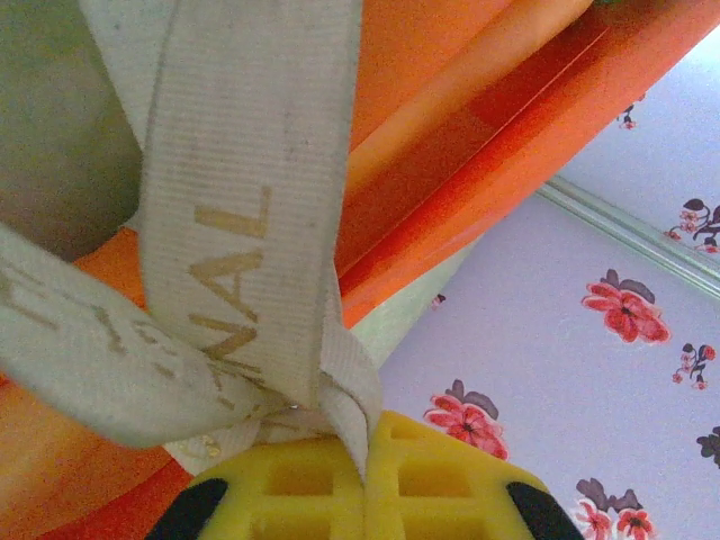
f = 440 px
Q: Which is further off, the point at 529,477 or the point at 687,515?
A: Comparing how far the point at 529,477 and the point at 687,515 are from the camera, the farther is the point at 687,515.
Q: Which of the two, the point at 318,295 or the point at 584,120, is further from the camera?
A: Looking at the point at 318,295 and the point at 584,120, the one further back is the point at 584,120.
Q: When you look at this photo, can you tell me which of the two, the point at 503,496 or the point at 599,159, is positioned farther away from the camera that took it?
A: Ranking the point at 503,496 and the point at 599,159 by depth, the farther comes out as the point at 599,159.
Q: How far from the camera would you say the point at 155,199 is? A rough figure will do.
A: Relative to the camera, the point at 155,199 sits at a depth of 0.05 m.
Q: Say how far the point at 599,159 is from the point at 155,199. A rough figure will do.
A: The distance separating the point at 599,159 and the point at 155,199 is roughly 0.65 m.
